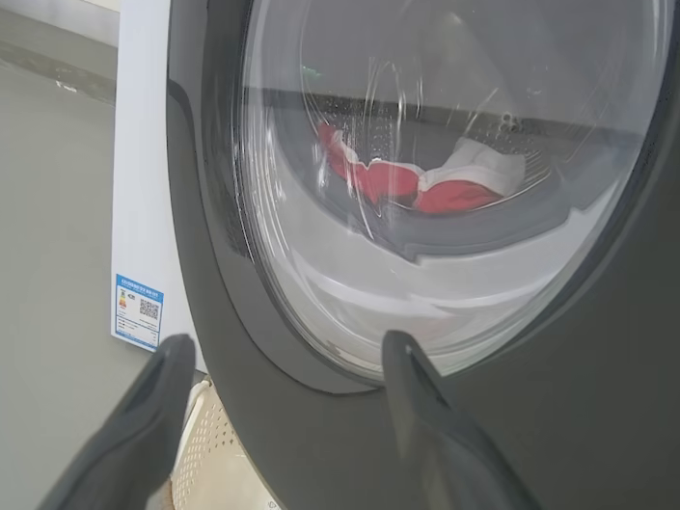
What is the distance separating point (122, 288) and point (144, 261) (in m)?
0.065

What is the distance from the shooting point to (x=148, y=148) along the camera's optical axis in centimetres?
47.5

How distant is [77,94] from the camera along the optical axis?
3.619ft

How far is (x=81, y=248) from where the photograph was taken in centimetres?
78.2

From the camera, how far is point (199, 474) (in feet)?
1.734

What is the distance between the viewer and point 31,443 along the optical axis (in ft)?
1.655

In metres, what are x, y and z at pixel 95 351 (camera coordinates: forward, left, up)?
(0.635, 0.351, -0.139)

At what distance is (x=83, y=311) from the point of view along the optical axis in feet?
2.240

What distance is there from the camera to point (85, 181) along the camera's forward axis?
0.907 meters

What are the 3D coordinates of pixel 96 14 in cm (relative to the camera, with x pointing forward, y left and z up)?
(103.8, 56.0, 55.6)

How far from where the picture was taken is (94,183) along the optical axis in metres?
0.912

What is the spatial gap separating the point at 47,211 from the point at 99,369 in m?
0.385

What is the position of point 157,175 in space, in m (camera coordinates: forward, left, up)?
(0.489, 0.196, 0.084)

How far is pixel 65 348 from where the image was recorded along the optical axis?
62.2cm

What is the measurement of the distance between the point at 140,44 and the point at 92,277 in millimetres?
457

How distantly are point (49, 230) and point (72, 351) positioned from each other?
28.8cm
